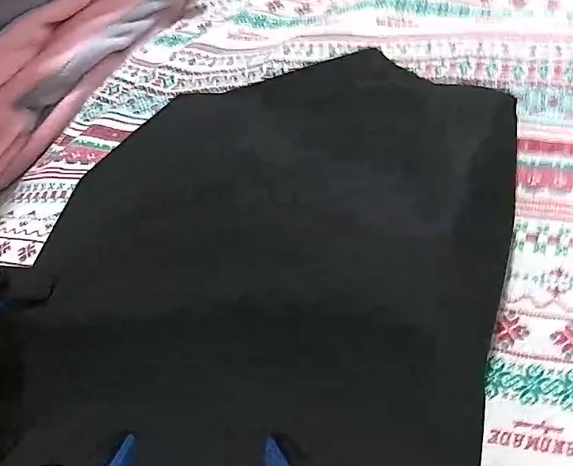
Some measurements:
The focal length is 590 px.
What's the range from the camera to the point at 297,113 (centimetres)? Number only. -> 35
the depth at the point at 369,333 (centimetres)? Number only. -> 23
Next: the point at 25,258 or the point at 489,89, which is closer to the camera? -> point at 489,89
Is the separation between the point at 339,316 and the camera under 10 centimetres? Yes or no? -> No
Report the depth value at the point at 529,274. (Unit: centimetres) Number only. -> 24
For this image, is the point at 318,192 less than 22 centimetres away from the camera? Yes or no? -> No
